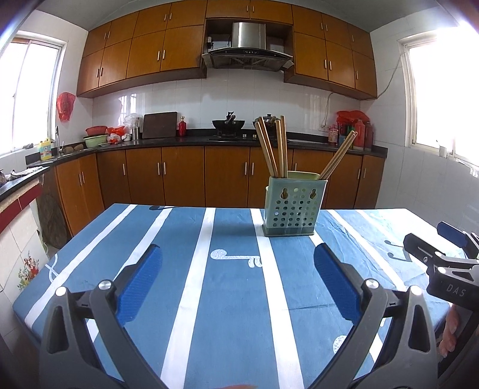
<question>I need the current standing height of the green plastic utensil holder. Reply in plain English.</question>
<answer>It's 14.1 centimetres tall.</answer>
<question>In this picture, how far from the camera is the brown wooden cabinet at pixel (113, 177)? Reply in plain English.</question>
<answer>The brown wooden cabinet at pixel (113, 177) sits about 152.3 centimetres away.</answer>
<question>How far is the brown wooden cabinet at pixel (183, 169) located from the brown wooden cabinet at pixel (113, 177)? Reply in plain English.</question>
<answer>The distance is about 77.1 centimetres.</answer>
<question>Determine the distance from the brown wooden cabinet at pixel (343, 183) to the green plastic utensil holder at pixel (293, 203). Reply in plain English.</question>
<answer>That's roughly 157.6 centimetres.</answer>
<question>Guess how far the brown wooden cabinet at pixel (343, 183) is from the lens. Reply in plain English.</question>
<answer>That's 165.6 centimetres.</answer>
